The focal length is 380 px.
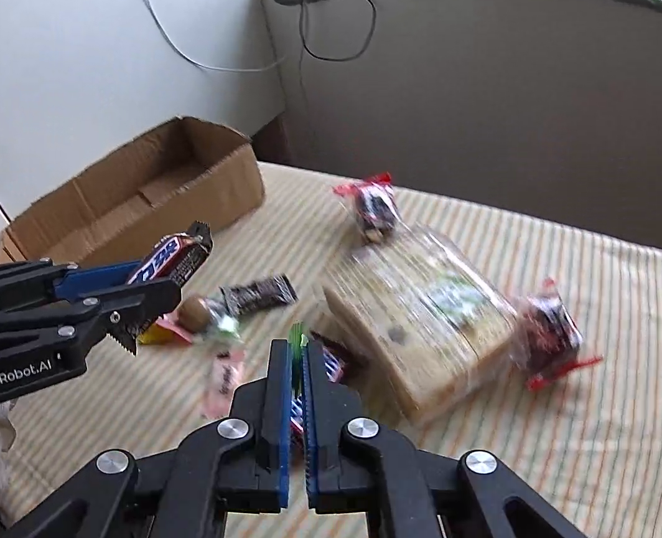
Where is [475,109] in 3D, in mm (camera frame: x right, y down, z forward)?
(265, -280, 610)

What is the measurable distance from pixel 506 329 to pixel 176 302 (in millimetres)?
172

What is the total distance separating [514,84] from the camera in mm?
541

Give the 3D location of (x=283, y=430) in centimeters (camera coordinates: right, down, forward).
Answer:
(-1.0, 3.6, 7.9)

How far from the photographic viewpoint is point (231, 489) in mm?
64

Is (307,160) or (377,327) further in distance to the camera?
(307,160)

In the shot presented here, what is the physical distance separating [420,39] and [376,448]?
0.67 meters

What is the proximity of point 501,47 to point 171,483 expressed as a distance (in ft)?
2.22

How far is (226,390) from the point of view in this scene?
8.96 inches

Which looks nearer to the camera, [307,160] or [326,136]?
[326,136]

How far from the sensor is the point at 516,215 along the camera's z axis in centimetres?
30.2

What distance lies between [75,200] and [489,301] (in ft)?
1.38

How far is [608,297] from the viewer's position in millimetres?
231

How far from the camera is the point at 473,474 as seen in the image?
0.07 metres

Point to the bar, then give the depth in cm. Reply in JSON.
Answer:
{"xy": [170, 258], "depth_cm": 18.1}

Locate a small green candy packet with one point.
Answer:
(298,354)

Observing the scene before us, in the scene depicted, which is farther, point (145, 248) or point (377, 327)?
point (145, 248)

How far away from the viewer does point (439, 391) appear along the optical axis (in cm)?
18.5

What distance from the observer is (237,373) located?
0.24 meters
